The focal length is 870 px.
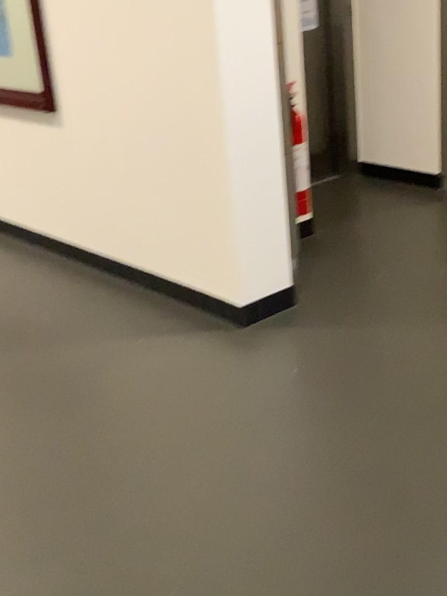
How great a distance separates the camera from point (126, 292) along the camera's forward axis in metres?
4.13

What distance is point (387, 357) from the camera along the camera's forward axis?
3.29 m

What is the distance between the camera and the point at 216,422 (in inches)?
116

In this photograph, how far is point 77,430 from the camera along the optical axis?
298cm

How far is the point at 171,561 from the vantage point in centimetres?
231

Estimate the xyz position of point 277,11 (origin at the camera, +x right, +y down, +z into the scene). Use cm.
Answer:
(27, -143, 421)

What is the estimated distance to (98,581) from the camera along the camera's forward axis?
89.4 inches

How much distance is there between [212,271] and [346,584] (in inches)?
65.3

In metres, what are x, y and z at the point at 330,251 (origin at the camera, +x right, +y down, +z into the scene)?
(0.55, -0.24, 4.44)

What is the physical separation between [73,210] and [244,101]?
1.31 metres

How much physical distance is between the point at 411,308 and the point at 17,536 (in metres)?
1.93

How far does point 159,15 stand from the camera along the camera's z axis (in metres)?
3.33

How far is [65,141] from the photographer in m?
4.19

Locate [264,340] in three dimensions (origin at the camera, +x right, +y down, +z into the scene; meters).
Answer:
(0.17, 0.17, 3.52)

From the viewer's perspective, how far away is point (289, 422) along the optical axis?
9.55ft
